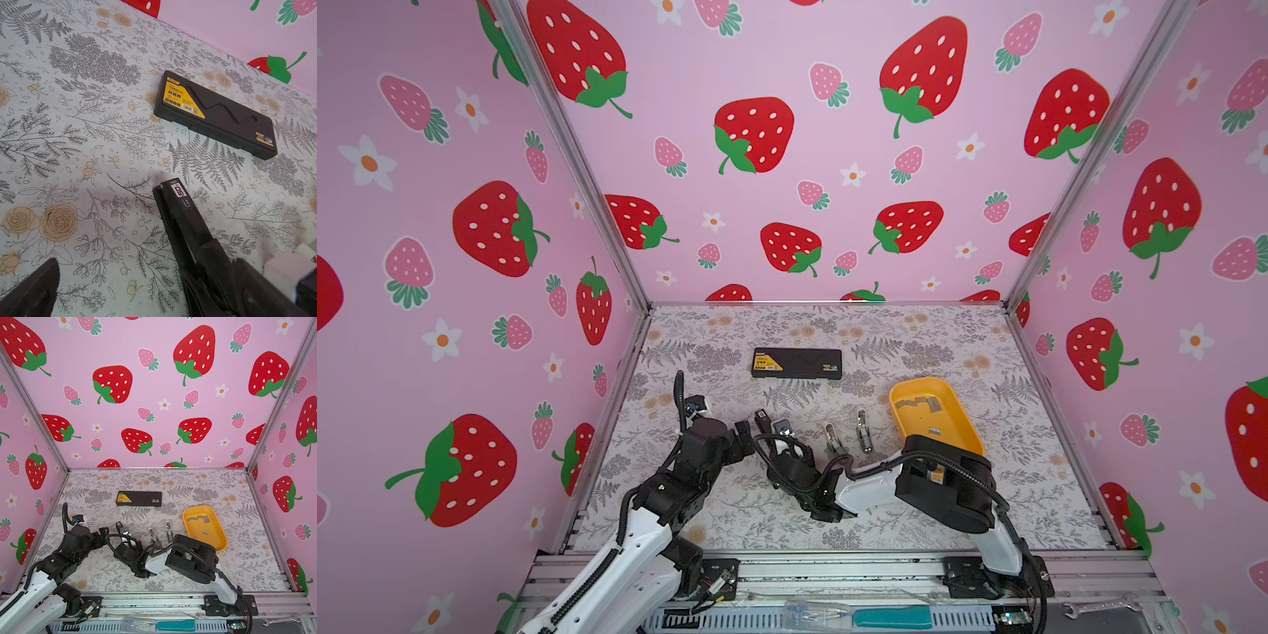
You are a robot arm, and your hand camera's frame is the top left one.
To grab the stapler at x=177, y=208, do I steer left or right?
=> Right
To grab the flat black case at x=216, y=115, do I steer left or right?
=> Right
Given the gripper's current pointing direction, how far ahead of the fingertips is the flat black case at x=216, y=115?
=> ~26.5 cm
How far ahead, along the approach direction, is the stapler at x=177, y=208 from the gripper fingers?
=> ~10.8 cm
